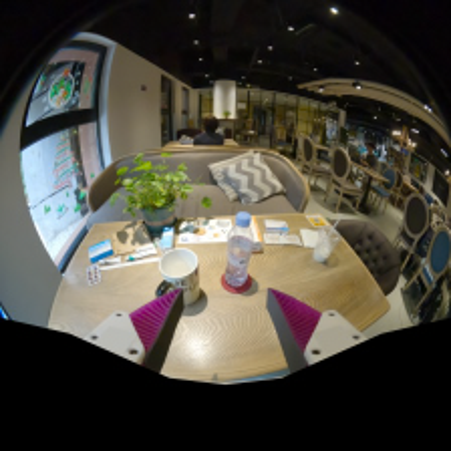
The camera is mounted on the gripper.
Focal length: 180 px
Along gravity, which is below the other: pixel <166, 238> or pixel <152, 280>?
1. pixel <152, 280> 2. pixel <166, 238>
1
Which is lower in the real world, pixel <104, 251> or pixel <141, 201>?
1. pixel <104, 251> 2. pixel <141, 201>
1
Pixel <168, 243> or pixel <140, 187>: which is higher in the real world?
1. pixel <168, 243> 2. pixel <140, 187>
2
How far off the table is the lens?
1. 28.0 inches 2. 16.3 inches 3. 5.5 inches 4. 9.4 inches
2
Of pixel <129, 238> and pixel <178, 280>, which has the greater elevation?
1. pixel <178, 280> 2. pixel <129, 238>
1
